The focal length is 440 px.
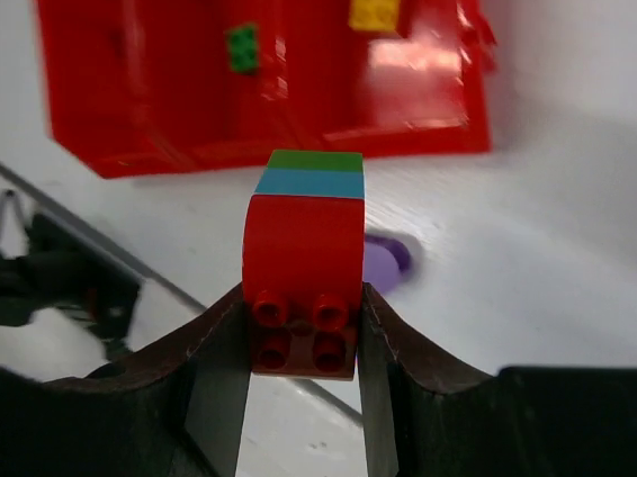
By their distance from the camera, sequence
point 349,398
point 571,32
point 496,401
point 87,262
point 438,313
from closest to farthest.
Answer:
1. point 496,401
2. point 571,32
3. point 438,313
4. point 349,398
5. point 87,262

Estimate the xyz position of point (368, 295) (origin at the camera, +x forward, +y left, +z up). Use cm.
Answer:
(12.6, -1.4, -1.6)

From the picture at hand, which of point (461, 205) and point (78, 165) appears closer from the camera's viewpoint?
point (461, 205)

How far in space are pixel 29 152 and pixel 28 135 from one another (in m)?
0.021

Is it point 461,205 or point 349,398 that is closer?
point 461,205

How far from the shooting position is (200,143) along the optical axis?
1.196 feet

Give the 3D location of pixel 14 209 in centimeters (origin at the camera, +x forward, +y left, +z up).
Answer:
(56.6, 39.3, 3.7)

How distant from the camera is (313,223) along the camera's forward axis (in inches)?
4.74

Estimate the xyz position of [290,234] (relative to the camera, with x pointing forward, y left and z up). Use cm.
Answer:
(11.9, 0.7, 0.1)

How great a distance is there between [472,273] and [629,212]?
0.099m

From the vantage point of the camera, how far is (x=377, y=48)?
12.21 inches

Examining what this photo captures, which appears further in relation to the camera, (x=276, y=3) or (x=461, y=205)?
(x=461, y=205)

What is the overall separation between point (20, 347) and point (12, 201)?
21.1cm

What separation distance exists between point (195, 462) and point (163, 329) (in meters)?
0.410

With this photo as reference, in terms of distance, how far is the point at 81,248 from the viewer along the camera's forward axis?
0.499m

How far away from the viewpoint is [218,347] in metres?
0.095

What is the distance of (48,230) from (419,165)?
0.450 m

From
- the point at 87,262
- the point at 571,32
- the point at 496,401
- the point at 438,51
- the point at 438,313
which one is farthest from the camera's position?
the point at 87,262

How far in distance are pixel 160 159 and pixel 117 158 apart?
54 mm

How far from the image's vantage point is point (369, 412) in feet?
0.307

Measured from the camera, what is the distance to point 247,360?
0.410 ft

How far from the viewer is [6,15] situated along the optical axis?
528 millimetres

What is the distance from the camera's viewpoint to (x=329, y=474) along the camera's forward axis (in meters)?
0.382
